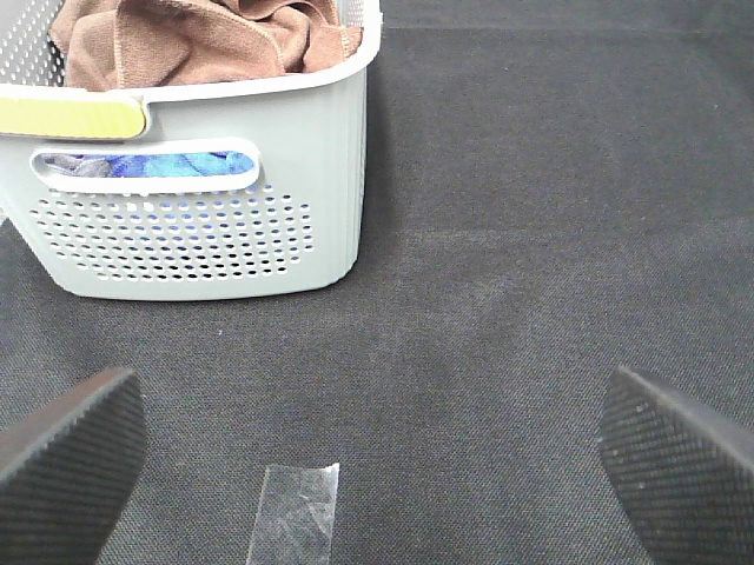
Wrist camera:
[request] Should the TCP slide left or right to align with the grey perforated laundry basket at [199, 237]? Answer in JSON.
[reply] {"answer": "left"}
[request] Quick one: fingertip distance to the brown towel at [199, 40]? In centimetres, please. Round it. Answer in JSON.
[reply] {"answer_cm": 41}
[request] How far forward of the tool tip is the grey perforated laundry basket at [199, 237], along the tool axis? In centimetres, please. Round it. Answer in JSON.
[reply] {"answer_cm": 25}
